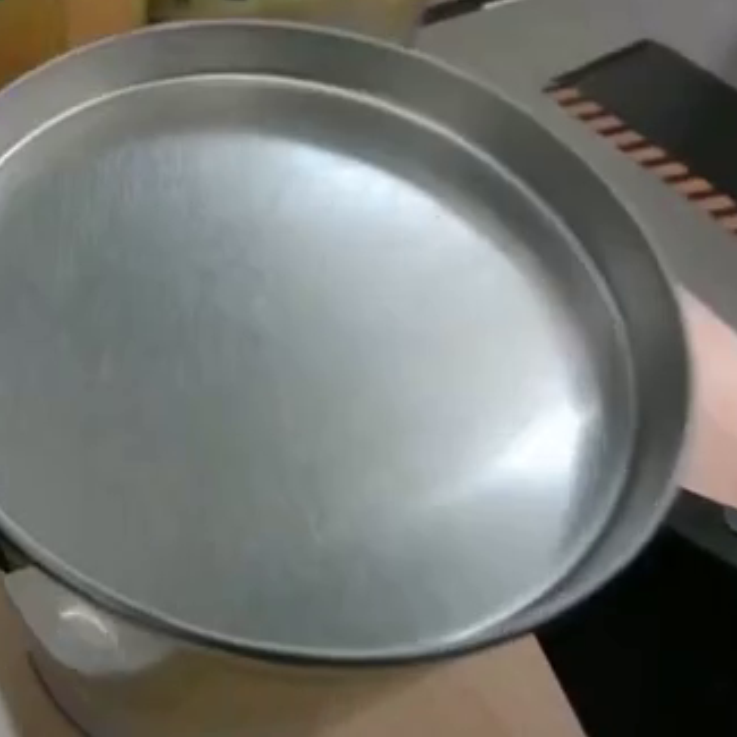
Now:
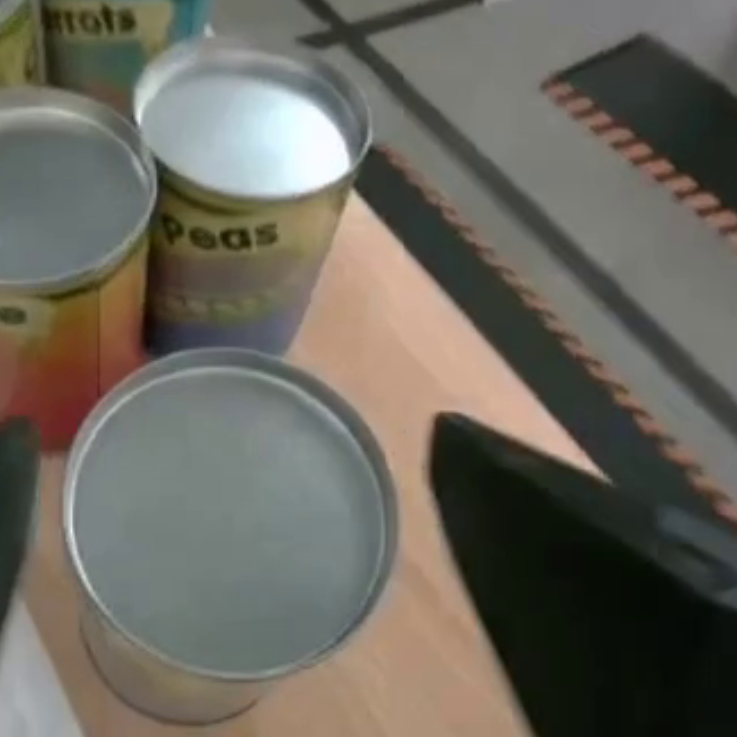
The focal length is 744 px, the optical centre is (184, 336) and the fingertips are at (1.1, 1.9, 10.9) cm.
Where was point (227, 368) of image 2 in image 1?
[270, 77]
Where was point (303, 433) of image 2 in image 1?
[434, 202]
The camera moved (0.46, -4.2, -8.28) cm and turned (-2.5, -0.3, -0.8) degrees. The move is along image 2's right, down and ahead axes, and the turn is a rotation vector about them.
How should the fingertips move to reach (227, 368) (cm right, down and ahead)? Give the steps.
Match in image 1: (270, 77)
Lens distortion: small
With the camera's turn undone = (270, 77) rotated by (2.5, 0.3, 0.8) degrees = (279, 41)
Shift in y = 41 - 368 = -327 px
Pixels from centre = 41 - 336 = -295 px
Depth = (focal length · move down - pixels from centre · move ahead) / shift = (744 · (-4.2) - (-295) · (-8.28)) / (-327) = (-3124.8 - 2442.6) / (-327) = -5567.4 / (-327) = 17.0 cm
Right of the camera = (x - centre x) · depth / focal length = (227 - 184) · 17.0 / 744 = 1.0 cm
Down from the camera = (y - centre y) · depth / focal length = (368 - 336) · 17.0 / 744 = 0.7 cm
Offset = (right, down, depth) - fingertips = (1.0, 0.7, 17.0) - (1.1, 1.9, 10.9) = (-0.1, -1.2, 6.1) cm
Between the fingers? no
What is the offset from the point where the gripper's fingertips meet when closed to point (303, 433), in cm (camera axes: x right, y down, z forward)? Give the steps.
Match in image 1: (434, 202)
Lens distortion: small
With the camera's turn undone = (434, 202) rotated by (2.5, 0.3, 0.8) degrees = (443, 172)
Shift in y = 172 - 433 = -261 px
Pixels from centre = 172 - 336 = -164 px
Depth = (focal length · move down - pixels from centre · move ahead) / shift = (744 · (-4.2) - (-164) · (-8.28)) / (-261) = (-3124.8 - 1357.92) / (-261) = -4482.72 / (-261) = 17.2 cm
Right of the camera = (x - centre x) · depth / focal length = (303 - 184) · 17.2 / 744 = 2.8 cm
Down from the camera = (y - centre y) · depth / focal length = (433 - 336) · 17.2 / 744 = 2.2 cm
Offset = (right, down, depth) - fingertips = (2.8, 2.2, 17.2) - (1.1, 1.9, 10.9) = (1.7, 0.3, 6.3) cm
Between the fingers? no
